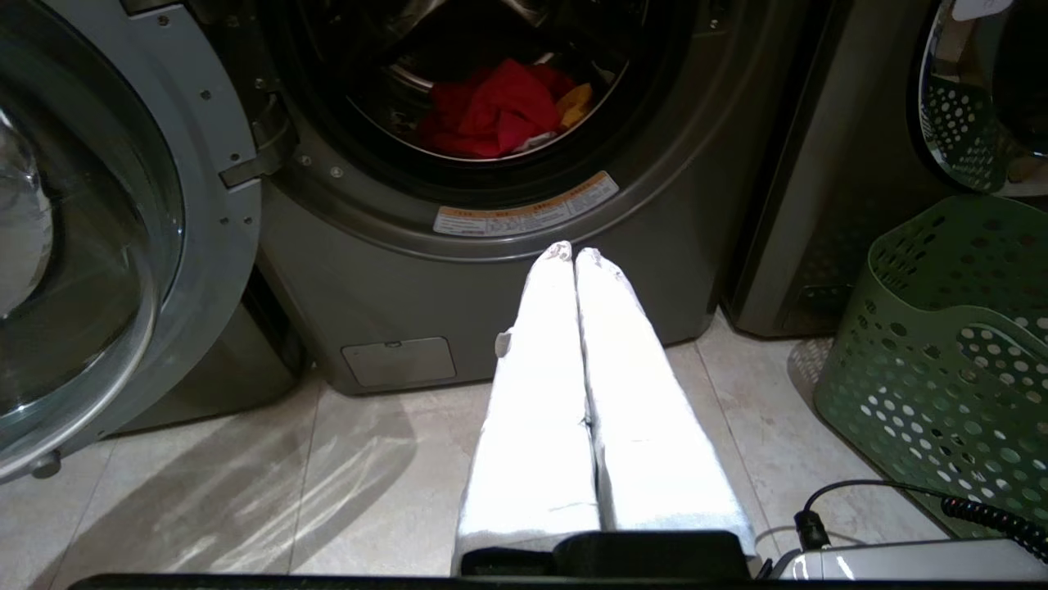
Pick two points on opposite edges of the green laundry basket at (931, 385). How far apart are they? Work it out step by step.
Physical size: about 35.9 cm
Opposite edges: (931, 208), (931, 486)
Size in pixels = 486 - 208 = 278 px
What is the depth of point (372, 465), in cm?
81.5
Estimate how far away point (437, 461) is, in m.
0.813
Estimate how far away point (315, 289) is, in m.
0.707
